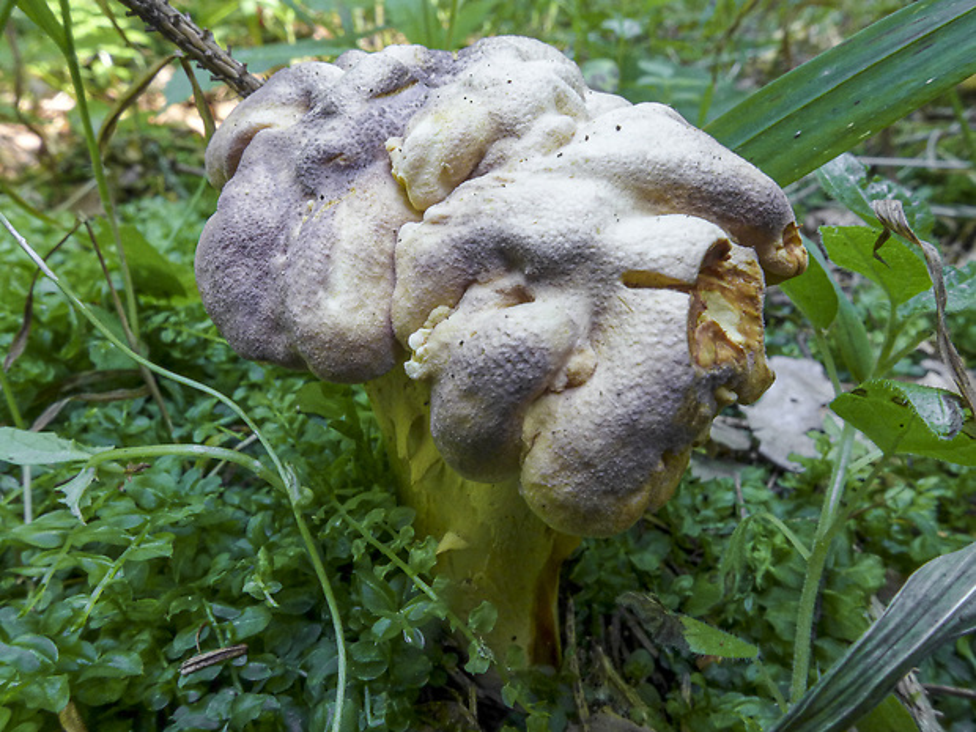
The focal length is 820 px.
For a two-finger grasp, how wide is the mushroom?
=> Approx. 8.9 centimetres.
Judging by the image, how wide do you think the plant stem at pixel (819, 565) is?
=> Approx. 0.3 centimetres.
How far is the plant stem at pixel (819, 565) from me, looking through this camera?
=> Approx. 15.6 centimetres.
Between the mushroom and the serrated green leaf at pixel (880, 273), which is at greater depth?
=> The serrated green leaf.
